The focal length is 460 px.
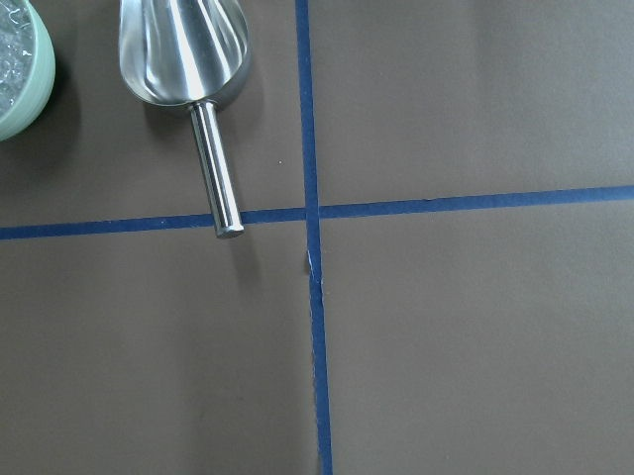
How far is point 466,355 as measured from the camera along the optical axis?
33.9 cm

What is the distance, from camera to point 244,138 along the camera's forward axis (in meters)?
0.36

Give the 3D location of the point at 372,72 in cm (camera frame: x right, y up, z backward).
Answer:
(4.3, 12.7, -35.6)

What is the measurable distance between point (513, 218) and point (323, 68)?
0.18 m

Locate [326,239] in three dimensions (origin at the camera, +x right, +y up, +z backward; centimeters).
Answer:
(0.6, -0.3, -35.1)

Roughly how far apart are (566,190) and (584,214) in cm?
2.2

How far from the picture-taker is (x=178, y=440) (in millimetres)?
350

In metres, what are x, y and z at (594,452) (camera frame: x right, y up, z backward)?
(0.199, -0.156, -0.328)

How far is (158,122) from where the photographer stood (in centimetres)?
36.6

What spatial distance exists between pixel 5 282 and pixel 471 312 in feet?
1.20

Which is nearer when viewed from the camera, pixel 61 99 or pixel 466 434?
pixel 466 434

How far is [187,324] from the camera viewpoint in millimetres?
355

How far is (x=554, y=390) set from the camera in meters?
0.33

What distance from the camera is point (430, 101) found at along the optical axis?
352 mm

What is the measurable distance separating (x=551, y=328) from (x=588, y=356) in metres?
0.03

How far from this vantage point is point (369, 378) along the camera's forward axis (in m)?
0.34

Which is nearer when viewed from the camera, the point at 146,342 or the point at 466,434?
the point at 466,434

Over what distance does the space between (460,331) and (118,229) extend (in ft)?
0.91

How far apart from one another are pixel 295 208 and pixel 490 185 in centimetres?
14.8

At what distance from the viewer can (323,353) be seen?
0.35m
